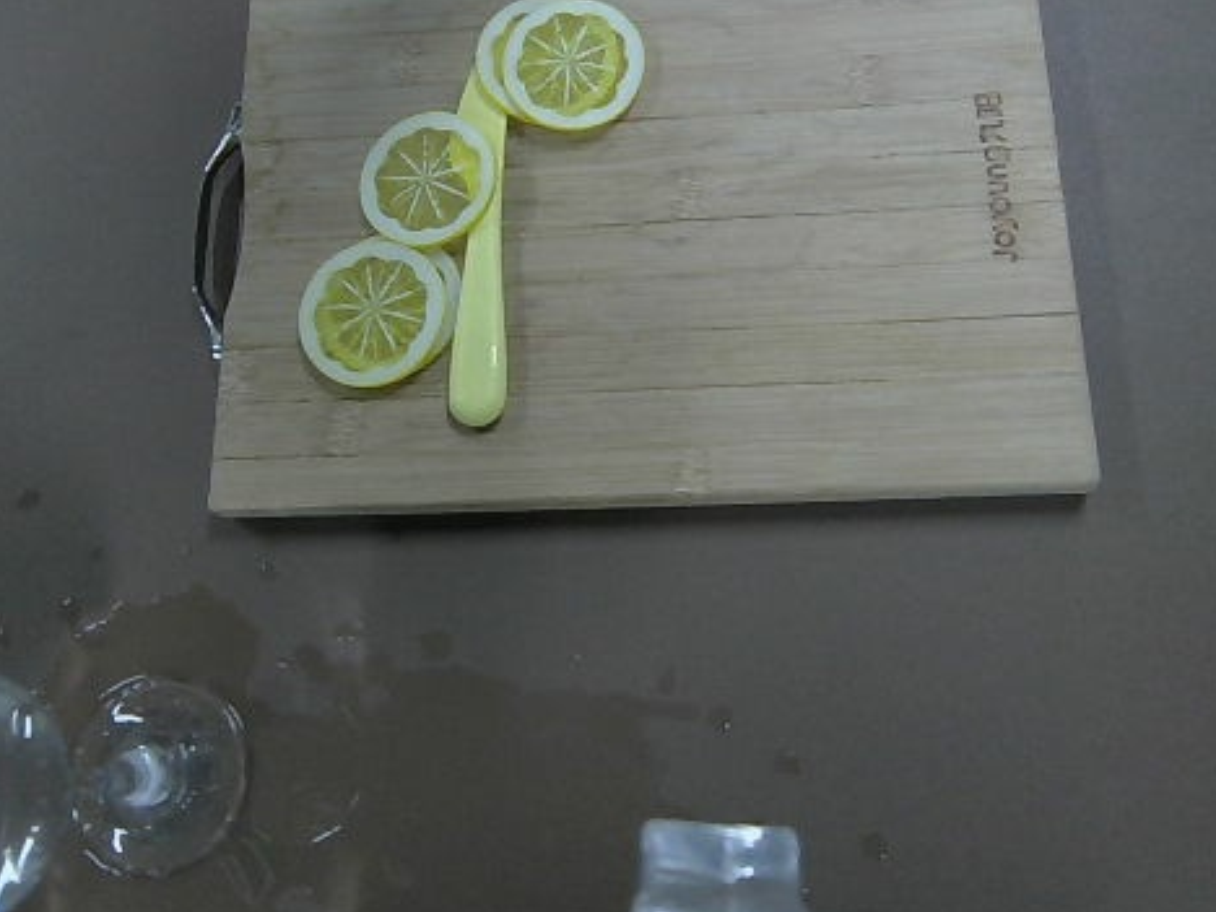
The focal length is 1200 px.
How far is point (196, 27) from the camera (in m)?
0.54
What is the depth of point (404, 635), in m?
0.45
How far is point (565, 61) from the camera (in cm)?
48.5
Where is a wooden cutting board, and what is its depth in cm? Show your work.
Pixel: (796, 289)
Edges: (246, 228), (1062, 201)
Span in the image = sqrt((1062 - 246)^2 + (228 - 201)^2) = 816 px
Physical span ≈ 32.1 cm
Distance from the camera = focal length * physical span / span in the image = 1200 * 32.1 / 816 = 47.2 cm
